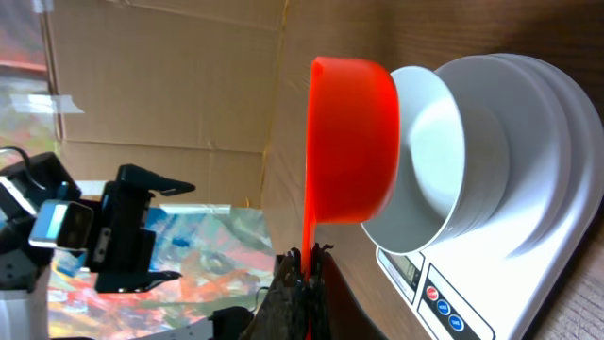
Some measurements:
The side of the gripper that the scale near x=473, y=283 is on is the right.
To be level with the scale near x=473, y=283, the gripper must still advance 87 mm.
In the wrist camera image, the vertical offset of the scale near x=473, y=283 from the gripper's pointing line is 88 mm down.
